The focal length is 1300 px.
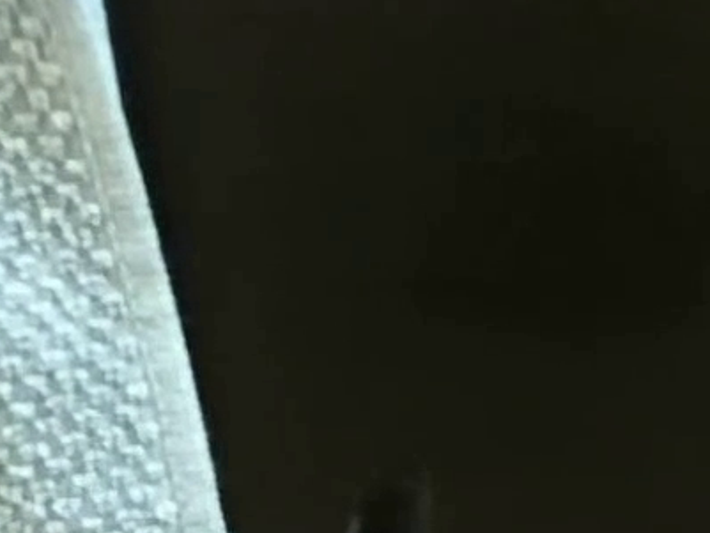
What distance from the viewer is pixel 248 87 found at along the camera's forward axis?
0.689ft

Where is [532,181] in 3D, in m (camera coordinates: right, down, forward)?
(0.028, -0.014, 0.208)

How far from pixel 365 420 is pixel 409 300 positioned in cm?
2.2

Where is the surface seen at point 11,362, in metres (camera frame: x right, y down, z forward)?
(-0.054, 0.016, 0.217)

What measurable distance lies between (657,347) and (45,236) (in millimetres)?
100

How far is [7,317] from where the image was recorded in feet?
0.708

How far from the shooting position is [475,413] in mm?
216

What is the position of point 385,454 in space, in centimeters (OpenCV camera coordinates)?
(0.5, 3.2, 21.9)

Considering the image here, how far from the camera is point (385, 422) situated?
0.716 ft

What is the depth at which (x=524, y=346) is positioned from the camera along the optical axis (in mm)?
213

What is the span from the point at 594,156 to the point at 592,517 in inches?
2.44

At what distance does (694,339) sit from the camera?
0.210 meters

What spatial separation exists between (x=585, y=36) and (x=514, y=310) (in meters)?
0.045

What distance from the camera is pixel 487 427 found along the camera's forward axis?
0.217 metres

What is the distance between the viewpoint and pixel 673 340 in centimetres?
21.0

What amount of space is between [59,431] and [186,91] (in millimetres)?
59

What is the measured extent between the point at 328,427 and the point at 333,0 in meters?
0.069

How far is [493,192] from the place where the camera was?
0.209m
